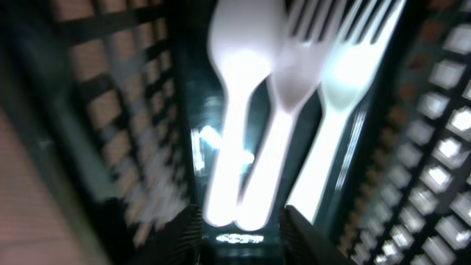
If this image were mirrored left-to-right, would the white spoon @ (246,29) then be to the left or right of the fork @ (357,54)?
right
If this photo were flipped top to bottom, would the white spoon @ (246,29) appear to the left or right of the fork @ (357,54)?
left
